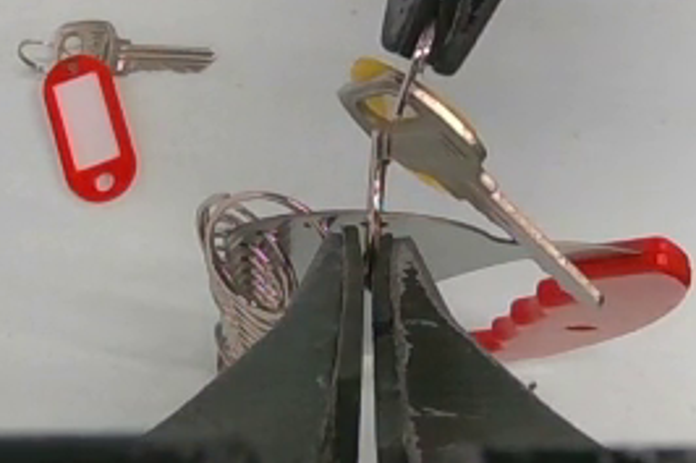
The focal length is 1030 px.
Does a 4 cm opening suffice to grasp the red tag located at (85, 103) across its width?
yes
